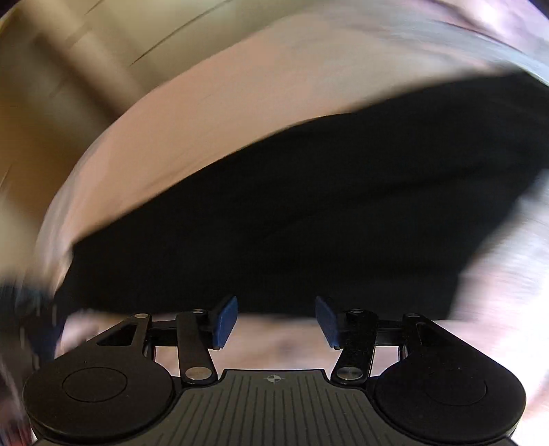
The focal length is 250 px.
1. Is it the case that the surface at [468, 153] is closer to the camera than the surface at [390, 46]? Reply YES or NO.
YES
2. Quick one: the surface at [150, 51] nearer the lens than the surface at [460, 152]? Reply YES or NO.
NO
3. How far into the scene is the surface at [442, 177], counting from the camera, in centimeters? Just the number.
22.2
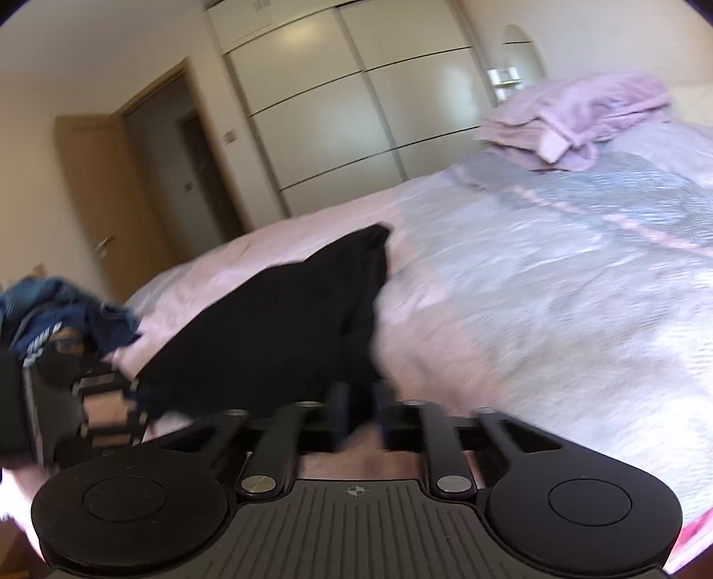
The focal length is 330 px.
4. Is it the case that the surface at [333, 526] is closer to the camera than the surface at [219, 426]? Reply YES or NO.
YES
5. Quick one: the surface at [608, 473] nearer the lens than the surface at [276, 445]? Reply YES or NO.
YES
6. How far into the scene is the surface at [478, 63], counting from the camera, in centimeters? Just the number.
156.9
